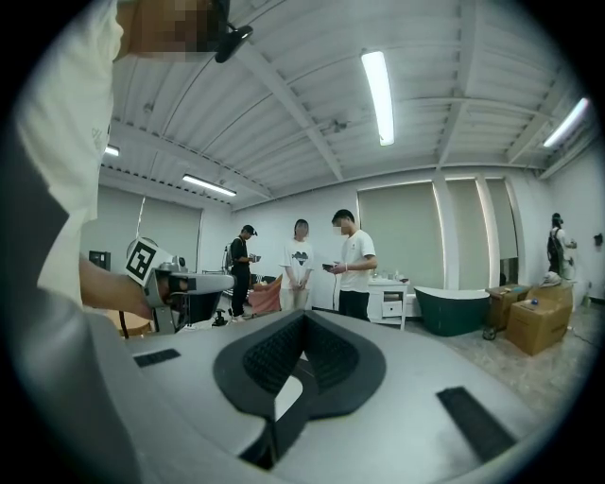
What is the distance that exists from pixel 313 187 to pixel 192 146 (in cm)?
263.2

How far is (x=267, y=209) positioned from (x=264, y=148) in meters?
2.222

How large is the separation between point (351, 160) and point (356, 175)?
34.6 cm

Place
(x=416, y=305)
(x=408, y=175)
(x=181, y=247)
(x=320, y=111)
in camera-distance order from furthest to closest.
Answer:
(x=181, y=247)
(x=408, y=175)
(x=416, y=305)
(x=320, y=111)

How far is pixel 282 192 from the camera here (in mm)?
3736

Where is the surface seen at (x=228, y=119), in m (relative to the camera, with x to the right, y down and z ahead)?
(-1.051, -1.665, 1.510)

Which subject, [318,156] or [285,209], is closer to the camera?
[318,156]

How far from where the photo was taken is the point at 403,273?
2.349 meters

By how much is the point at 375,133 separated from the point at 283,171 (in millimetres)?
1995

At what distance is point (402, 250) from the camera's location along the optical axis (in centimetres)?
242.1

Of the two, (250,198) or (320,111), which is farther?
(250,198)

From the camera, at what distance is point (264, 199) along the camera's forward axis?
4.146 m

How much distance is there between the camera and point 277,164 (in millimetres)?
2690

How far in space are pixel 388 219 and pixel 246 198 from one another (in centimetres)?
424.5

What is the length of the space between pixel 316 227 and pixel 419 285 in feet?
8.272

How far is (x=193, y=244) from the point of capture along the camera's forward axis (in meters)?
4.045

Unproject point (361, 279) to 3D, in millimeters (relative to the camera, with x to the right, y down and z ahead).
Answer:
(590, 420, 1338)

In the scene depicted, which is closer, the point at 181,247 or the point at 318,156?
the point at 318,156

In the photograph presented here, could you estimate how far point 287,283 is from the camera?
1.776 metres

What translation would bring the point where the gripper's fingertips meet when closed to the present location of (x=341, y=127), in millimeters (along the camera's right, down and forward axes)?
(443, -1300, 1223)

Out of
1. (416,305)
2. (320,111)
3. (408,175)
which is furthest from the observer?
(408,175)

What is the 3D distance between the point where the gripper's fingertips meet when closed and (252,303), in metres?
2.439

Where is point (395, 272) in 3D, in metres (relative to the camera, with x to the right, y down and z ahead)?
(1.651, 0.625, 2.229)

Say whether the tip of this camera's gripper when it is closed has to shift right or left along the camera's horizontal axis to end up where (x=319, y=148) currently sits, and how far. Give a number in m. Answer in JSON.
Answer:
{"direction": "right", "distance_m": 0.270}

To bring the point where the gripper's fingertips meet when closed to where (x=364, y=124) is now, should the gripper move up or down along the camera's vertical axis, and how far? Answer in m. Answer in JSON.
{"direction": "up", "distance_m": 1.692}

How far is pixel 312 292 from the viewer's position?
124.19 inches

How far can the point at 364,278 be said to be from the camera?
1344mm
